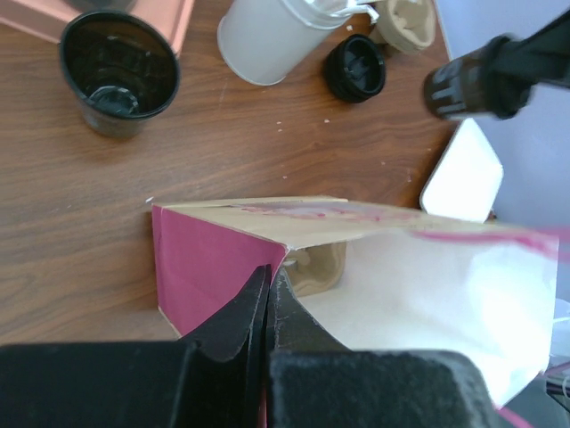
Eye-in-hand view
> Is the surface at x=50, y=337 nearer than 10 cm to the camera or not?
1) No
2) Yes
1
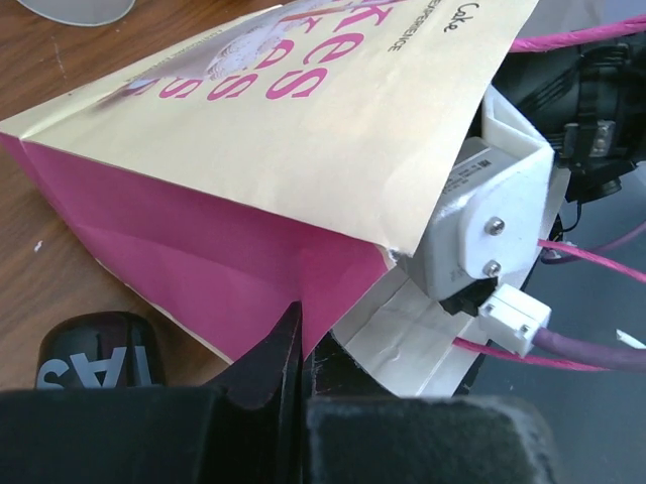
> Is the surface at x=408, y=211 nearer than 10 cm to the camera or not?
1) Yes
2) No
1
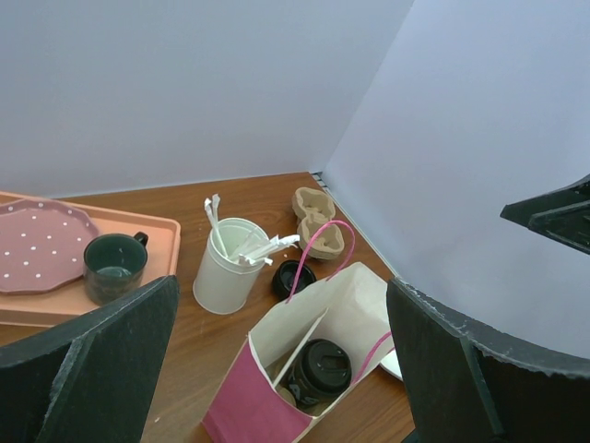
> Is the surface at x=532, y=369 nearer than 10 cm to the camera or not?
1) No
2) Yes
2
